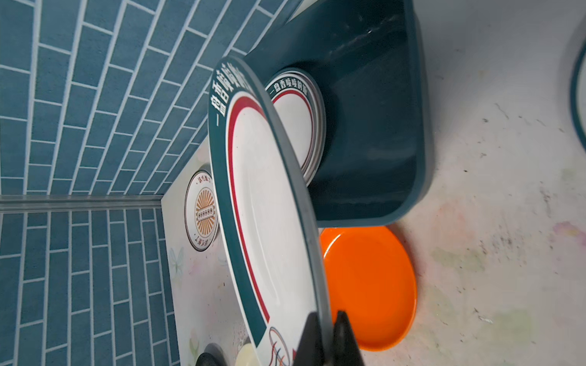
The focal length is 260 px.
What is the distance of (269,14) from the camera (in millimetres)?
476

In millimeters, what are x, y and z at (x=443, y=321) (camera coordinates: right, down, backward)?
(159, 137, -260)

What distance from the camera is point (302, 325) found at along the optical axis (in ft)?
0.489

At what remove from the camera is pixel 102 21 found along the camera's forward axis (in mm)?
424

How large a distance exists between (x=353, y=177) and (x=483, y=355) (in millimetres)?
219

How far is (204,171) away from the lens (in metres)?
0.653

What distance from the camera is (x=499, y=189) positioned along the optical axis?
0.738ft

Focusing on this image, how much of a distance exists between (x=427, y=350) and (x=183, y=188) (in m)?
0.706

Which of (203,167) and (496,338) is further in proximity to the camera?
(203,167)

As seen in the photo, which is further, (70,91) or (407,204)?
(70,91)

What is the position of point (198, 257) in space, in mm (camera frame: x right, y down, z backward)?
(-235, 178, -698)

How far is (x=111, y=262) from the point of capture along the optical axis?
818 millimetres

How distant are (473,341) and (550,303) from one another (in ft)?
0.255

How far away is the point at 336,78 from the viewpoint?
0.369 meters

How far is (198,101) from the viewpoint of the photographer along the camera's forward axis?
24.41 inches

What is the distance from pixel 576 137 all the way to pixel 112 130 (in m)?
0.774

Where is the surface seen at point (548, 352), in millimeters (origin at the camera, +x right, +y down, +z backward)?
(217, 135, -198)

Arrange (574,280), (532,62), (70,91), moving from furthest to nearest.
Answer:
(70,91)
(532,62)
(574,280)

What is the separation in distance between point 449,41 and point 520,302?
9.91 inches

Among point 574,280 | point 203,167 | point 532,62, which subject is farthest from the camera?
point 203,167

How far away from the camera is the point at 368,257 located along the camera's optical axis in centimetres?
32.1

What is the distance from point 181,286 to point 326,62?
68.7cm
